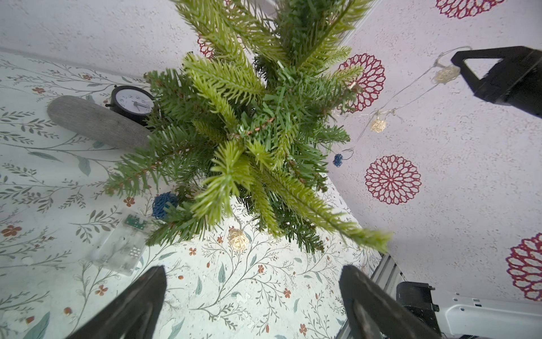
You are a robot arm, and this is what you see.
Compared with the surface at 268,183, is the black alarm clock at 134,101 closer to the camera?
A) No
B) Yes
A
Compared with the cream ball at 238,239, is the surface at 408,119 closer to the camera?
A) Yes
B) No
B
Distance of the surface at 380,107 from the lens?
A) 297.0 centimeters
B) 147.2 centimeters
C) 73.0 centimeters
C
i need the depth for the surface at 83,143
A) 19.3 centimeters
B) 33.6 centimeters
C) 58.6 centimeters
B
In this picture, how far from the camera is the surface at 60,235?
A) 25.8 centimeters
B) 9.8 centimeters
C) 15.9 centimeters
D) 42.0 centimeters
A
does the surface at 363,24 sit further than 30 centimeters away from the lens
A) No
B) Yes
B
